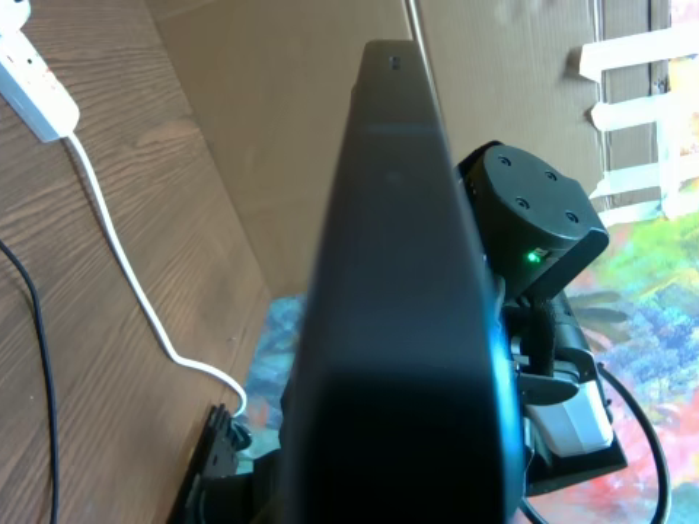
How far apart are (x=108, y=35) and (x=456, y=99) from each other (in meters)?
0.581

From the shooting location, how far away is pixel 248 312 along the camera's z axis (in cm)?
90.6

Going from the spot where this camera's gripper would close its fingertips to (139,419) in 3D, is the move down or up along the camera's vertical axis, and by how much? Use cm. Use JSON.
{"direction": "down", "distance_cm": 14.4}

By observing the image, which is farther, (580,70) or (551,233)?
(580,70)

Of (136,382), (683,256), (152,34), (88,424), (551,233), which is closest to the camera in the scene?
(551,233)

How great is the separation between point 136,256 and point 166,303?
0.079 metres

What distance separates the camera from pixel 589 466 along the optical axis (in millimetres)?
421

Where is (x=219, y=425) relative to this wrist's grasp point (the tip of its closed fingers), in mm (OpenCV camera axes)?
(-182, 195, 567)

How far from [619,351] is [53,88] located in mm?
1240

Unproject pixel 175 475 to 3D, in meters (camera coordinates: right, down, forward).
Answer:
(-0.210, 0.258, 0.571)

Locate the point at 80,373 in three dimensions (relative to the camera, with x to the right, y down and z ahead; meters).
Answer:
(-0.264, 0.110, 0.466)

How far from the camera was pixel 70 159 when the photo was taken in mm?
528

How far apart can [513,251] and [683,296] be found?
3.701ft

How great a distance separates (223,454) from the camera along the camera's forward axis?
64.7cm

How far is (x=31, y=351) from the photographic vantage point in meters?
0.417

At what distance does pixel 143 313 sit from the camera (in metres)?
0.589

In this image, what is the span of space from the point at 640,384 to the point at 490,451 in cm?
139.2

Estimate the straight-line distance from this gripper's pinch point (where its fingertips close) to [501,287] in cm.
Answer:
13.8

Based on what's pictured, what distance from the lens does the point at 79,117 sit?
56.3 centimetres

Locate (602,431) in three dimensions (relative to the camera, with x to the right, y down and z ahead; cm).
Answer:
(21.7, 14.5, 39.9)

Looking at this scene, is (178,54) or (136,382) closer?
(136,382)

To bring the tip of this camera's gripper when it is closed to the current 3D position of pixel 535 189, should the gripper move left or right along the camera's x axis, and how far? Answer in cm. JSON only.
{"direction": "right", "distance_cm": 8.2}

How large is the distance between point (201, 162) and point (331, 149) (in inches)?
9.60

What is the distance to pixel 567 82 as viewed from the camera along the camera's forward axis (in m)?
0.872

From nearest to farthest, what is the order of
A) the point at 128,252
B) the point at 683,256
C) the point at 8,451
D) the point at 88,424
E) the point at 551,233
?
the point at 551,233, the point at 8,451, the point at 88,424, the point at 128,252, the point at 683,256

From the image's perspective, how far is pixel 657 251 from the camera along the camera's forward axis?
1.031 meters
